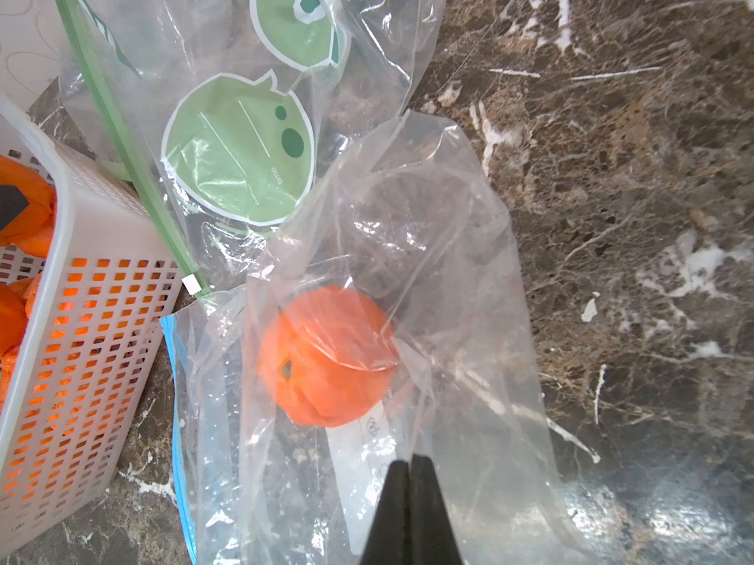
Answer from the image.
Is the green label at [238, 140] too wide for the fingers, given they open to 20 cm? Nope.
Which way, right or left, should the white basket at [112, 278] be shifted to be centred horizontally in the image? right
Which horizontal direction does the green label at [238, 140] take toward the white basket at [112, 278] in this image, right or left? left
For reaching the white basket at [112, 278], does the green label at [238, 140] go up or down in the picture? down
